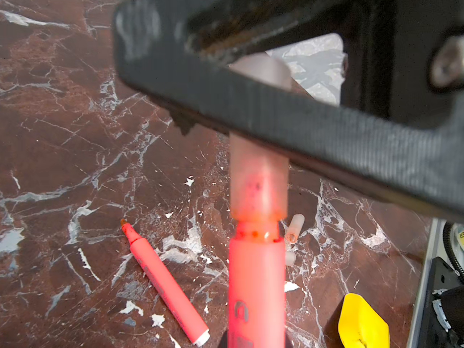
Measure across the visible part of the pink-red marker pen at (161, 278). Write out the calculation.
Actual span ≈ 12.2 cm
Opposite edges: (122, 219), (204, 342)
Span in the image = sqrt((204 - 122)^2 + (342 - 219)^2) = 148 px
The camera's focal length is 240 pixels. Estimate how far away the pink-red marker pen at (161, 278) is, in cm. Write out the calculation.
Depth = focal length * actual span / span in the image = 240 * 12.2 / 148 = 19.8 cm
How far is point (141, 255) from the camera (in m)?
0.209
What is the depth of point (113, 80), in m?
0.319
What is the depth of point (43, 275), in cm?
18.2
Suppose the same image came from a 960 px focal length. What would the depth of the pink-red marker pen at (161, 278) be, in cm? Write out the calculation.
Depth = focal length * actual span / span in the image = 960 * 12.2 / 148 = 79.1 cm
